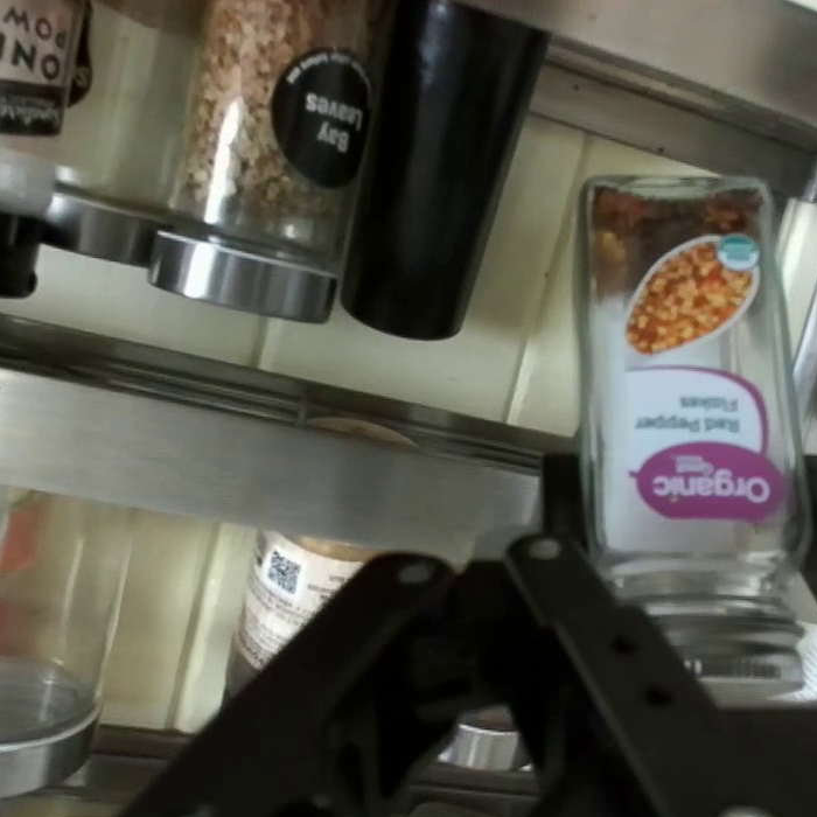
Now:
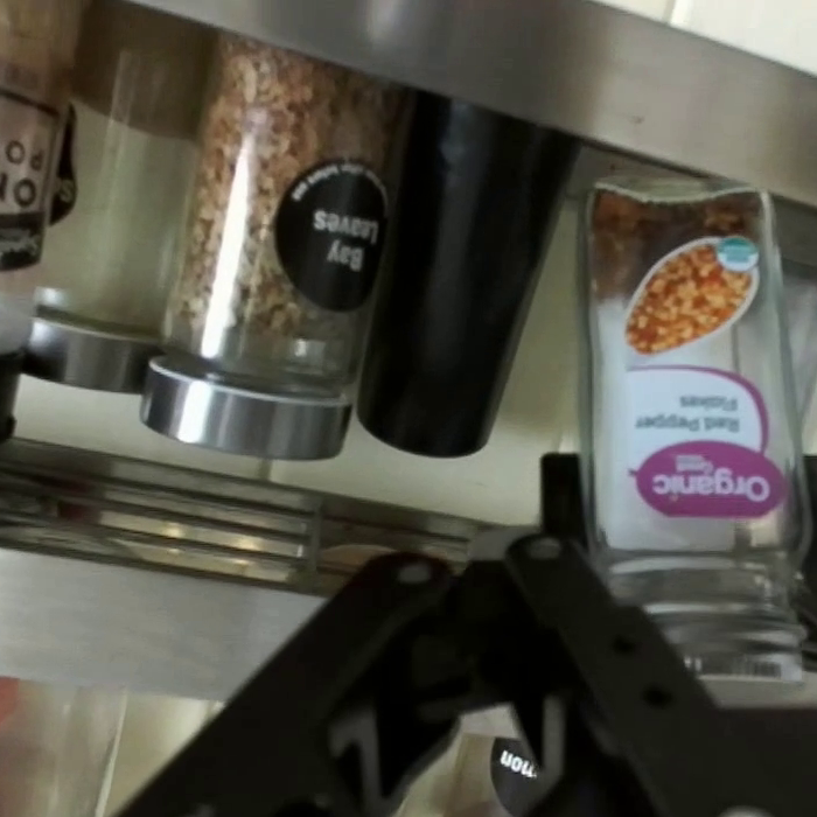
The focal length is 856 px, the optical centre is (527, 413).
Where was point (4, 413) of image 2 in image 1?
[27, 270]
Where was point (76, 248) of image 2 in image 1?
[90, 128]
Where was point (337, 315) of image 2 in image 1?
[326, 191]
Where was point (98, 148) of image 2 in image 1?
[111, 39]
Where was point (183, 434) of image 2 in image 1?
[189, 290]
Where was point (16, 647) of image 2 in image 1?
[42, 462]
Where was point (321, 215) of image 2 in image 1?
[312, 98]
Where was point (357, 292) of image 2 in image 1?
[344, 171]
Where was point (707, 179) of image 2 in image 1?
[653, 72]
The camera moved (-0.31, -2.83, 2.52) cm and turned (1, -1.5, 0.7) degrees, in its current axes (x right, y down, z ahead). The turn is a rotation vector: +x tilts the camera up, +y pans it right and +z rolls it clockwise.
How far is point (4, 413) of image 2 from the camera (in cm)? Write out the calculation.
In image 1: (27, 270)
Lens distortion: small
Corrected for the turn = (27, 270) rotated by (-1, 1.5, -0.7) degrees = (56, 293)
Shift in y = 293 − 413 = -120 px
Pixels from centre = 293 − 413 = -120 px
Depth = (focal length × move down − pixels from centre × move ahead) / shift = (856 × (-2.83) − (-120) × 2.52) / (-120) = (-2422.48 − (-302.4)) / (-120) = -2120.08 / (-120) = 17.7 cm
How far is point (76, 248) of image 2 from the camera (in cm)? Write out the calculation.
In image 1: (90, 128)
Lens distortion: small
Corrected for the turn = (90, 128) rotated by (-1, 1.5, -0.7) degrees = (117, 153)
Shift in y = 153 − 248 = -95 px
Pixels from centre = 153 − 413 = -260 px
Depth = (focal length × move down − pixels from centre × move ahead) / shift = (856 × (-2.83) − (-260) × 2.52) / (-95) = (-2422.48 − (-655.2)) / (-95) = -1767.28 / (-95) = 18.6 cm
